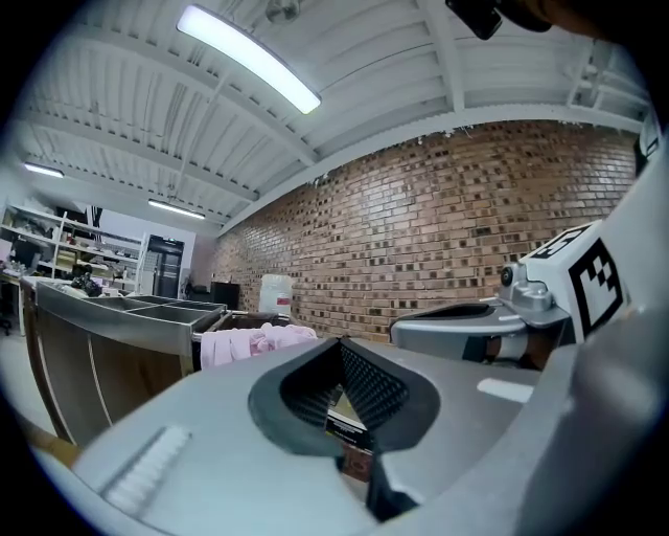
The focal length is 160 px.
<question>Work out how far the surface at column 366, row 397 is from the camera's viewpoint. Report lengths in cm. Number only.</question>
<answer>7.5</answer>
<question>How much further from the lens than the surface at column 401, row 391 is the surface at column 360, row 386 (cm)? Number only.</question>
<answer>2.8</answer>
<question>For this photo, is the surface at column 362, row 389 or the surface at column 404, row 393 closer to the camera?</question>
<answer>surface at column 404, row 393</answer>
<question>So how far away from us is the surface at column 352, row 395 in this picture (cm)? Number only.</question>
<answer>8.8</answer>
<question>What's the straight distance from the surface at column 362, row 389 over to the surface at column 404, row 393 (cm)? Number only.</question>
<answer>3.8</answer>
